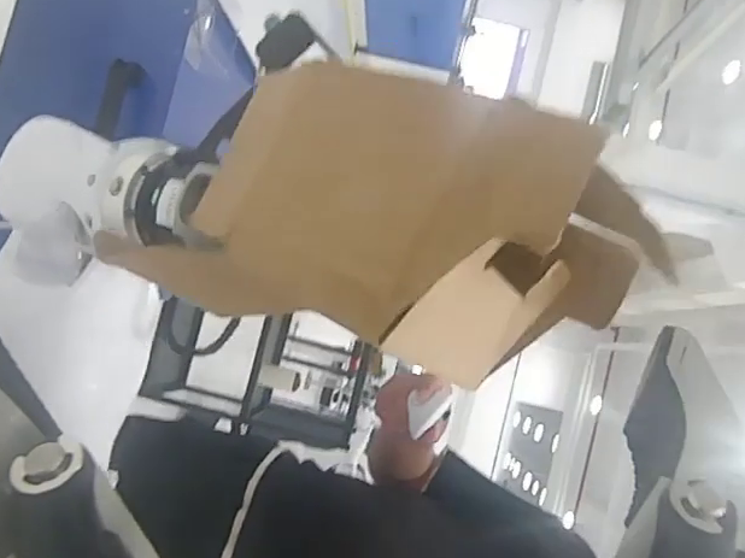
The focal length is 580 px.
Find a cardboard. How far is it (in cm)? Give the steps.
Location: (438, 221)
Edge pixels: (360, 336), (434, 83)
Apparent span = sqrt((434 - 360)**2 + (336 - 83)**2) = 264 px
Physical span ~ 8.1 cm
Distance = focal length * physical span / apparent span = 580 * 8.1 / 264 = 17.8 cm
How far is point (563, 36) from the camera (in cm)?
635.9
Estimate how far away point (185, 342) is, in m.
2.123
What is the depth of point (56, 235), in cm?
35.1
